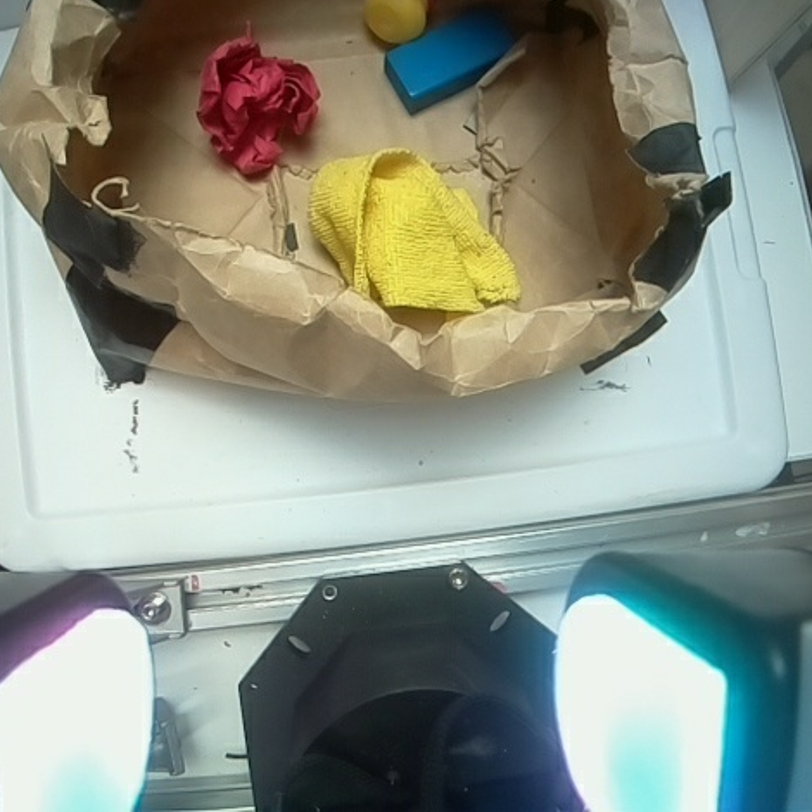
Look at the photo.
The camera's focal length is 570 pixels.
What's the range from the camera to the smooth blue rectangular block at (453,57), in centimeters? 27.6 centimeters.
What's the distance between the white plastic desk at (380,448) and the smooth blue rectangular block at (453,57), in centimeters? 19.8 centimeters.
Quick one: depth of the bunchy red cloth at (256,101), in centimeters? 24.7 centimeters.
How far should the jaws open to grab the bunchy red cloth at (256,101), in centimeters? 5.2 centimeters.
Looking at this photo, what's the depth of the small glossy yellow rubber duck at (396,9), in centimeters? 26.5 centimeters.
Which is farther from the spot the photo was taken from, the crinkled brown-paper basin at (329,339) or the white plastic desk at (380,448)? The white plastic desk.
